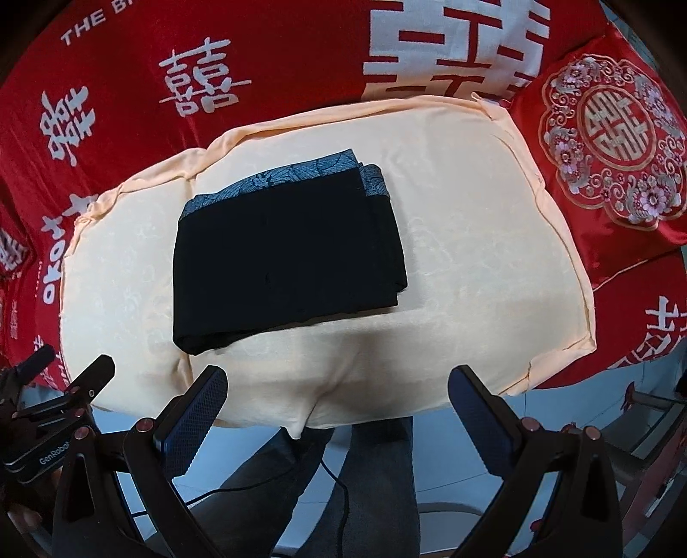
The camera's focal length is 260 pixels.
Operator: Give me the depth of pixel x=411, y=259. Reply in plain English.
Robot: It's roughly 31.5 cm from the lens.
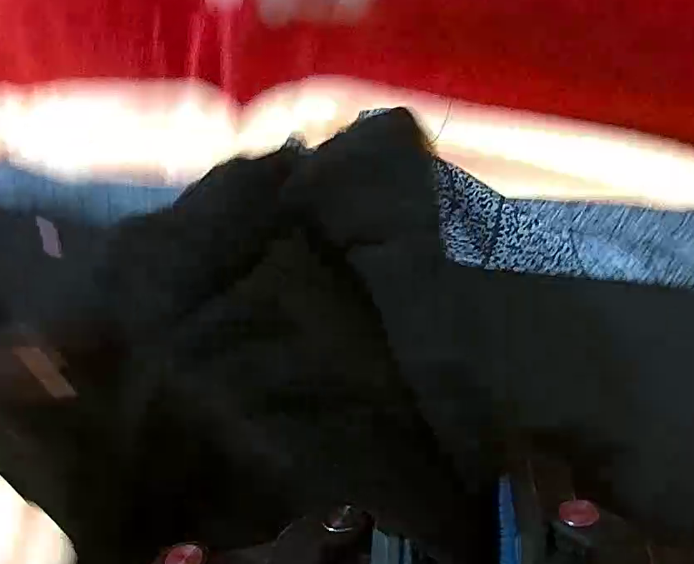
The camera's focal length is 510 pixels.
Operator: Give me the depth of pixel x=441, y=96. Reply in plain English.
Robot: It's roughly 26.9 cm from the lens.
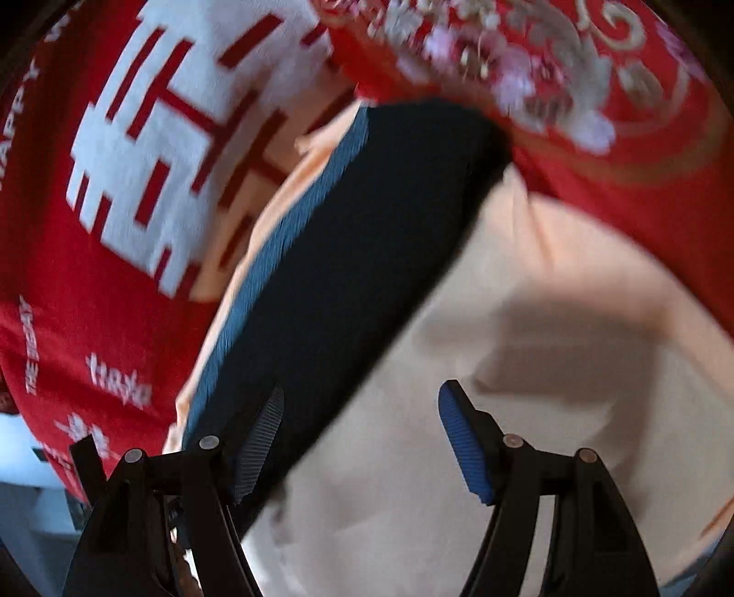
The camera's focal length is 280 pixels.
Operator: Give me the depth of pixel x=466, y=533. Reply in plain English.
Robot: It's roughly 11.6 cm from the lens.
